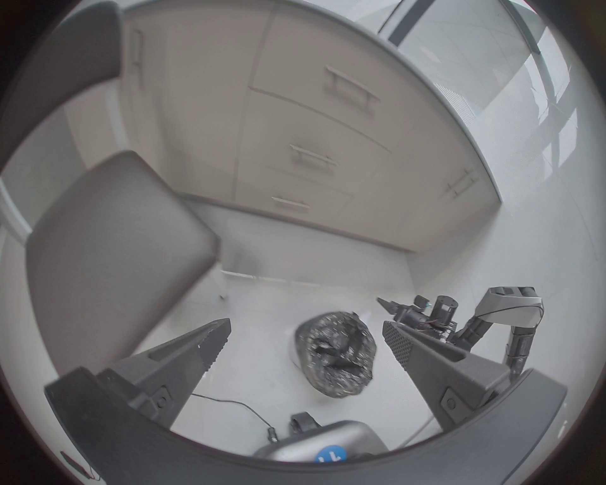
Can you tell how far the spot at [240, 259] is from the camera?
Measured from the camera, the spot at [240, 259] is 67.3 cm away.
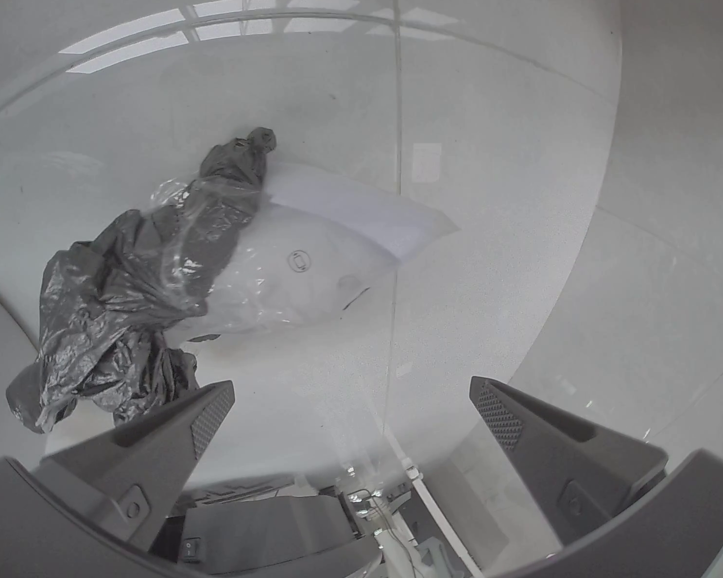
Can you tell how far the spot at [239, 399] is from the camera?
Measured from the camera, the spot at [239, 399] is 22.0 cm away.
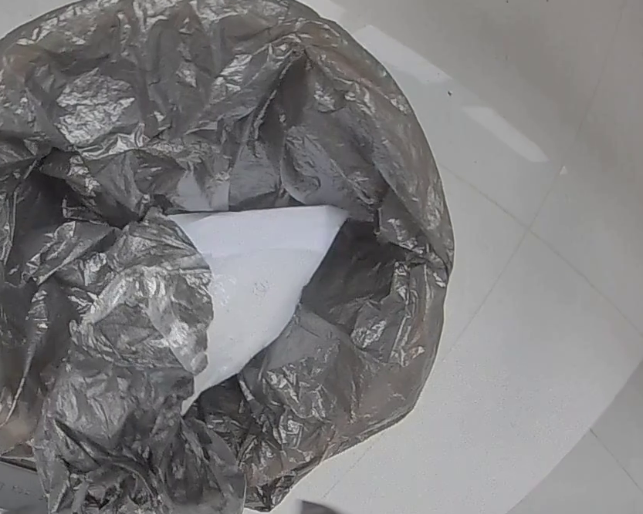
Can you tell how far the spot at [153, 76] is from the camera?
Measured from the camera, the spot at [153, 76] is 11.5 cm away.
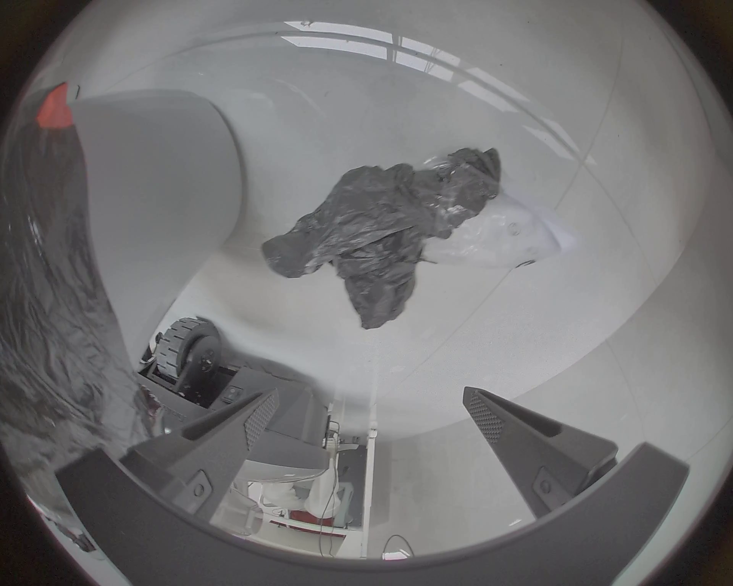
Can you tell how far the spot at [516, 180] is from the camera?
Measured from the camera, the spot at [516, 180] is 13.8 cm away.
